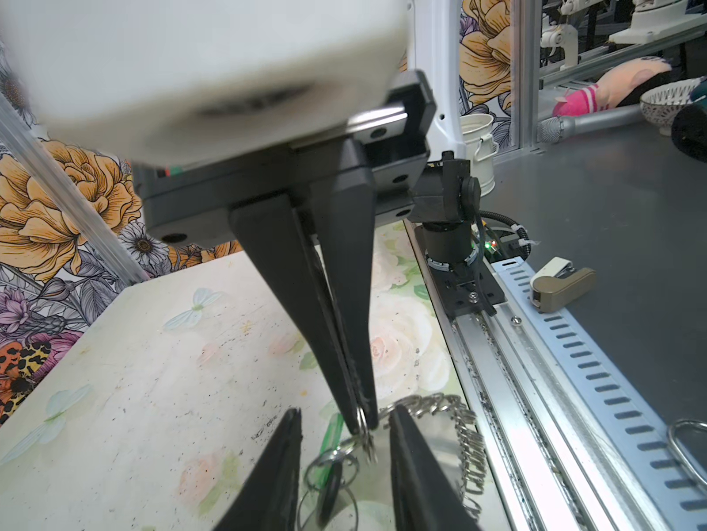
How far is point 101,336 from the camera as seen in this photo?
0.611m

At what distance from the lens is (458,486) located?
23.9cm

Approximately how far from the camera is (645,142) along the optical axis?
51.9 centimetres

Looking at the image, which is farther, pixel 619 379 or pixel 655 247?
pixel 655 247

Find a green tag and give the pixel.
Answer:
[332, 431]

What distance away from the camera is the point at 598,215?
42.5cm

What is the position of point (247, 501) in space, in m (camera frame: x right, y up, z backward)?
(-0.022, -0.046, -0.063)

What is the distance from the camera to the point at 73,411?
0.461 metres

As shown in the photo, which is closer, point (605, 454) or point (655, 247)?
point (605, 454)

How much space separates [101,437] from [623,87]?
101.4 cm

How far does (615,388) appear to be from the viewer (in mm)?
263

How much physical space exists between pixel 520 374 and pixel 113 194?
0.901m

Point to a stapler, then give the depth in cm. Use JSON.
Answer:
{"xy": [562, 284], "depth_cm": 32.1}

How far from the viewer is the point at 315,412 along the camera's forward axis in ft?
1.088

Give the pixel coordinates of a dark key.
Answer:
[332,483]

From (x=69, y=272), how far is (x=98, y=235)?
4.45 inches

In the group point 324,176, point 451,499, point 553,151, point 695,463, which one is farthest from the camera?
point 553,151

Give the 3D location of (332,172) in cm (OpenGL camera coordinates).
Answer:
(-0.7, 2.7, -9.1)

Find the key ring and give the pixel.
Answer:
[470,450]

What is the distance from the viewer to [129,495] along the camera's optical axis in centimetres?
32.6

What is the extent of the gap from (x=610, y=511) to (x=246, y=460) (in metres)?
0.307
